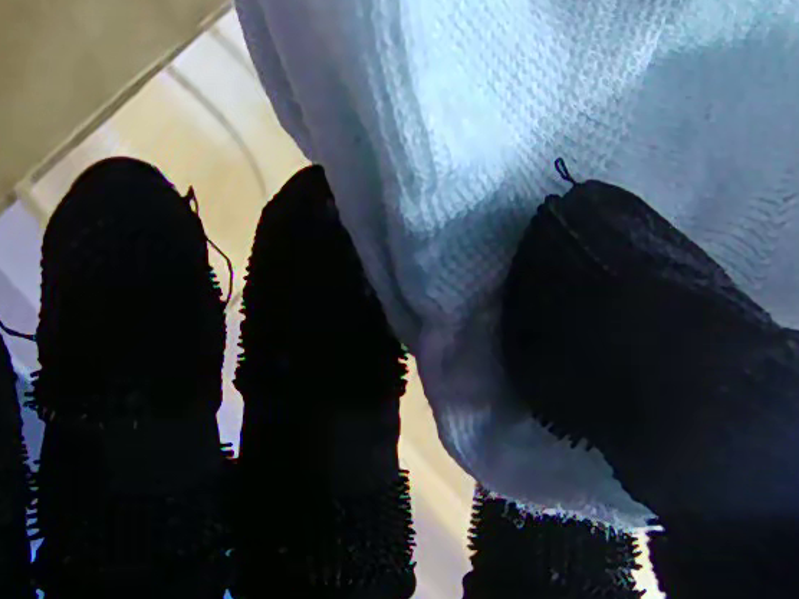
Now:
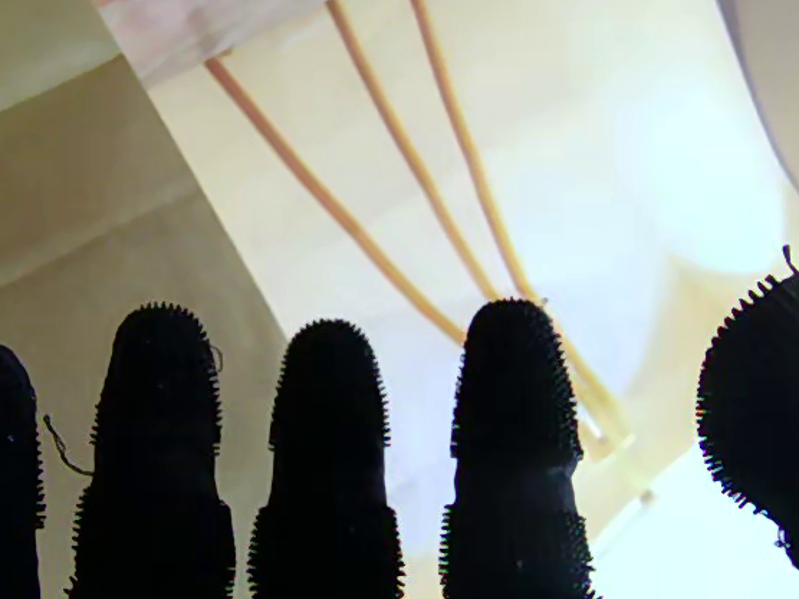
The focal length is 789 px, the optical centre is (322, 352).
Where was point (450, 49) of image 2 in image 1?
out of view
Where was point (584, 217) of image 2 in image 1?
out of view
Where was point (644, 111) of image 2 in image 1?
out of view
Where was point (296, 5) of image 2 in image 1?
out of view
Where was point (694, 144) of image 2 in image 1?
out of view
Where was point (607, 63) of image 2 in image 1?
out of view
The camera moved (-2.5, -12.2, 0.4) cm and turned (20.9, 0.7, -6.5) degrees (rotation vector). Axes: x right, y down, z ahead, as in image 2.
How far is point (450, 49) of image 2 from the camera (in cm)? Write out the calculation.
Match in image 1: out of view, so can't triangulate
Depth by eye ≈ 57.9 cm
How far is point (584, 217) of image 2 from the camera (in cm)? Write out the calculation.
Match in image 1: out of view, so can't triangulate
Depth by eye ≈ 60.7 cm
